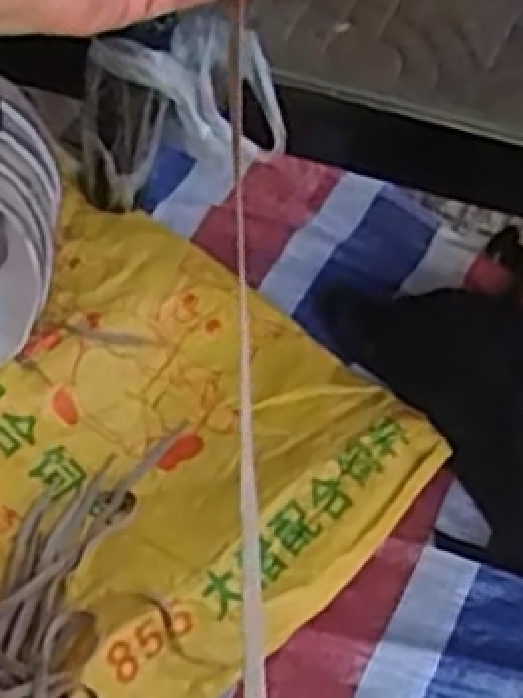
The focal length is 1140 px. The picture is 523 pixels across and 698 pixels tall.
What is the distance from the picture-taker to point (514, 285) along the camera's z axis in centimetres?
109.5

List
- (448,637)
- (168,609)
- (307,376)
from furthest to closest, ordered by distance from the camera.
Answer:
(307,376) → (448,637) → (168,609)

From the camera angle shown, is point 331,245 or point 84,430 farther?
point 331,245

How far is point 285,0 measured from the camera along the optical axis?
1321 mm

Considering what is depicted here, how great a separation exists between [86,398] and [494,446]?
0.334m

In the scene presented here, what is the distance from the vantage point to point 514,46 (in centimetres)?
135.0

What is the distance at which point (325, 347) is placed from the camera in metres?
1.018

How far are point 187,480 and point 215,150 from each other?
0.876 ft

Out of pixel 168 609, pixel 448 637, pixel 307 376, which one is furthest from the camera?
pixel 307 376

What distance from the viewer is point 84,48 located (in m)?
0.878

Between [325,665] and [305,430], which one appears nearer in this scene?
[325,665]

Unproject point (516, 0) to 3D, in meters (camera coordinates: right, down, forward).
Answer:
(0.301, -0.414, 1.371)

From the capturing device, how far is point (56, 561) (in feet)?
2.706

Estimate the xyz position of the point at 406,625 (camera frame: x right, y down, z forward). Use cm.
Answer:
(11.0, 21.1, 88.5)

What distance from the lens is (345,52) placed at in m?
1.303

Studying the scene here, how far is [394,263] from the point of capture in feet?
3.560

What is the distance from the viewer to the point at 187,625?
80.6 centimetres

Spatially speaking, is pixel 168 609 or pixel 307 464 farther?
pixel 307 464

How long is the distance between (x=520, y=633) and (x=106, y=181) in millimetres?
514

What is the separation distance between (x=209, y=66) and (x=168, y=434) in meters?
0.306

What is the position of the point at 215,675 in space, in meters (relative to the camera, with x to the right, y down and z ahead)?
(-0.033, 0.230, 0.811)

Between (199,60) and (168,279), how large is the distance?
0.623ft

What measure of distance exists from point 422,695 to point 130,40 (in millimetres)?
542
